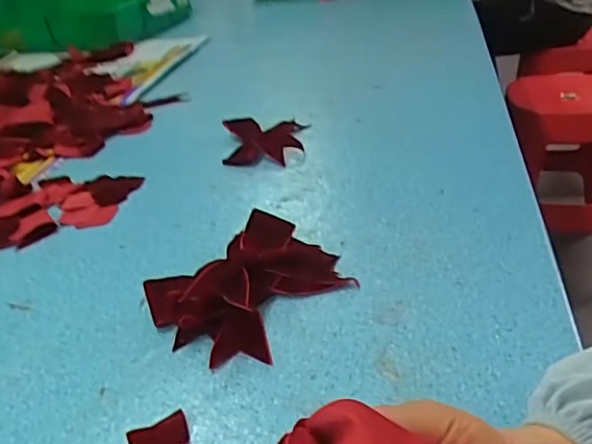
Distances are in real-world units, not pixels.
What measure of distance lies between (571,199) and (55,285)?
189.0 centimetres

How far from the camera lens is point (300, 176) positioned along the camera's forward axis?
62.1 cm

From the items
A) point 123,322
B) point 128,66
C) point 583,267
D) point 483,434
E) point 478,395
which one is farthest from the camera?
point 583,267

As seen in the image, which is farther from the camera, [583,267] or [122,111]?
[583,267]

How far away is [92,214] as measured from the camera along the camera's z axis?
590mm

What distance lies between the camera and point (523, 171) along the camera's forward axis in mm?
587

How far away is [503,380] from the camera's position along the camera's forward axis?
14.04 inches

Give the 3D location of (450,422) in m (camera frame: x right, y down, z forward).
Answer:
(0.061, 0.079, 0.234)

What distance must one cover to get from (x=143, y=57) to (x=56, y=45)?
193 mm

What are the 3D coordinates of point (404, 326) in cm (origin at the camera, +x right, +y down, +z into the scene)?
(7.5, 7.2, 40.8)

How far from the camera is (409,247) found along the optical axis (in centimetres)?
48.9

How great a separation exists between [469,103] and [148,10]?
2.456 feet

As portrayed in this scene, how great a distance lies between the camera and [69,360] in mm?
410

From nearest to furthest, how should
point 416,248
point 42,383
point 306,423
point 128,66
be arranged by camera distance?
1. point 306,423
2. point 42,383
3. point 416,248
4. point 128,66

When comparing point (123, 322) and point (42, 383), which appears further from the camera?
point (123, 322)

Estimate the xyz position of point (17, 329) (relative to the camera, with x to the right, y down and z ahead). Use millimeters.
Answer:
(-210, 81, 445)

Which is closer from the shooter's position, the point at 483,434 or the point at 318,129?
the point at 483,434

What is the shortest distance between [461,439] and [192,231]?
36.5cm

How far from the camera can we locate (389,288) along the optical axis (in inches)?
17.49

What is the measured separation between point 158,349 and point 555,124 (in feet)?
4.304

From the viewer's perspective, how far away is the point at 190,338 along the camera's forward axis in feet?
1.351

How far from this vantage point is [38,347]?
0.424m

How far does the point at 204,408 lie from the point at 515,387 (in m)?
0.187
